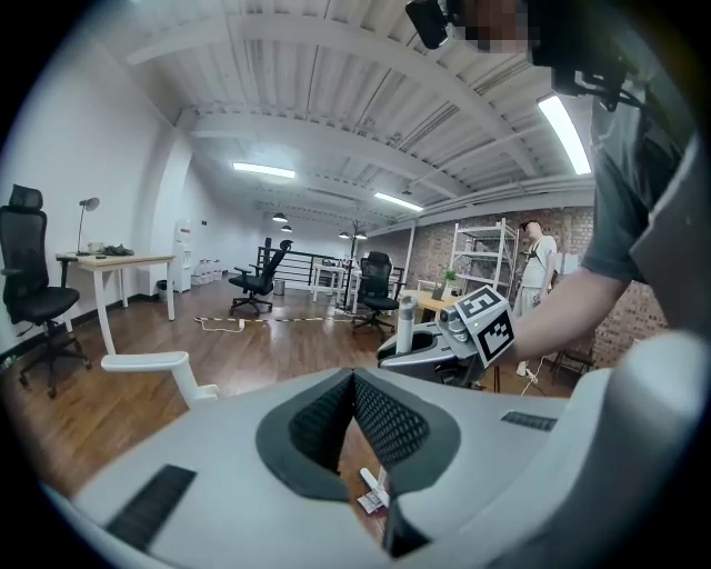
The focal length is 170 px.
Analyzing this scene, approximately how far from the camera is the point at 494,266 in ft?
10.166

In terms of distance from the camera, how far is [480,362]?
0.188m

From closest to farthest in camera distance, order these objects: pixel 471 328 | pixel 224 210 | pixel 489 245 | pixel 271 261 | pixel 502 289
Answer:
1. pixel 471 328
2. pixel 271 261
3. pixel 502 289
4. pixel 489 245
5. pixel 224 210

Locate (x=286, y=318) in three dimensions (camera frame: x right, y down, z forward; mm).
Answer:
(-1229, 640, 2674)

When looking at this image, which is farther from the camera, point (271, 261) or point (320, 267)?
point (320, 267)

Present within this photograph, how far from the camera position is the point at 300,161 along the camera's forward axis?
12.240ft

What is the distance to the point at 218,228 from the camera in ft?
13.960

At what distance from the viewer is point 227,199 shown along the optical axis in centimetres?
434.4

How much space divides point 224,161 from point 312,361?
18.560ft

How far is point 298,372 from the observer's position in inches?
56.45

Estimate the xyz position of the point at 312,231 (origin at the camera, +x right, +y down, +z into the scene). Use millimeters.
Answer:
(-1913, -2044, 6702)

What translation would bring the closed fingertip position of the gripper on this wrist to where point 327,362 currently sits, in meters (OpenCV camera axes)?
(-0.350, 0.840, 1.587)

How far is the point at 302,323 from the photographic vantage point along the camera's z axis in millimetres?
2602

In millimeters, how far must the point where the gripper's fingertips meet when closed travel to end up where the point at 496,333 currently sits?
187

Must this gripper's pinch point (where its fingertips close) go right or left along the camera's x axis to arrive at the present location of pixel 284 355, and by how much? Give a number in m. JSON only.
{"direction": "left", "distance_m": 0.814}

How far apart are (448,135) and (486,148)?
75.5 cm

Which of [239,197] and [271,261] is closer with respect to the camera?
[271,261]

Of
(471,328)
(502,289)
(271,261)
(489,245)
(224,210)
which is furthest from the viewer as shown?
(224,210)

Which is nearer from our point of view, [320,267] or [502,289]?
[502,289]

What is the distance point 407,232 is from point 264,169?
17.203 ft

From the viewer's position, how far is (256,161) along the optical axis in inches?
142.72

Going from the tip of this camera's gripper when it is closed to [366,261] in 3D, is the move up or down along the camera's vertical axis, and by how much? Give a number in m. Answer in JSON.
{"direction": "up", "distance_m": 0.382}

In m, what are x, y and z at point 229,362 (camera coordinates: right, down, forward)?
(-1.233, 0.786, 1.275)

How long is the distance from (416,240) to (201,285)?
6.921m

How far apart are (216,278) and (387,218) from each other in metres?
6.825

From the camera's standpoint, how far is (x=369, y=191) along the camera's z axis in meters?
5.112

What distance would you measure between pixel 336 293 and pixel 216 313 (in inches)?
140.81
